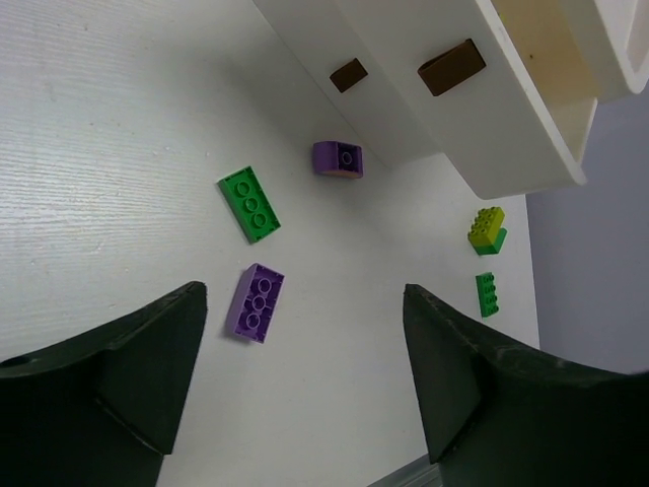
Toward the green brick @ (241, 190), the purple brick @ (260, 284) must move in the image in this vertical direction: up.
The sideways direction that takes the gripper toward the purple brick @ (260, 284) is left.
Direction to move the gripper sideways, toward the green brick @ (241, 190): left.
